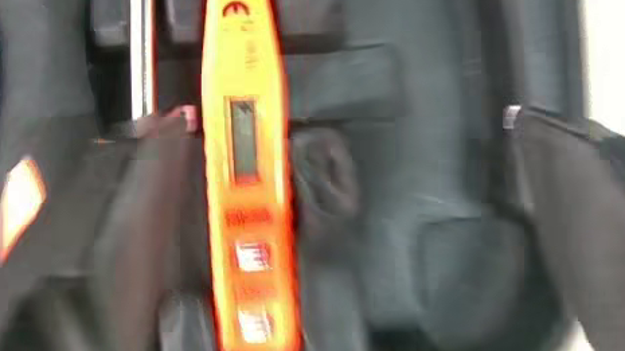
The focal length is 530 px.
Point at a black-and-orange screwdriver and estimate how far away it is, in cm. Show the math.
Pixel: (245, 89)
Endpoints: (202, 72), (283, 68)
Apparent span = √((283 - 202)² + (72 - 68)²) = 81 px
Physical span ≈ 1.7 cm
Depth = focal length · physical span / apparent span = 530 · 1.7 / 81 = 11.1 cm
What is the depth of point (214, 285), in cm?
11.6
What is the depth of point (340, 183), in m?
0.12
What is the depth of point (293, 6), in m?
0.12
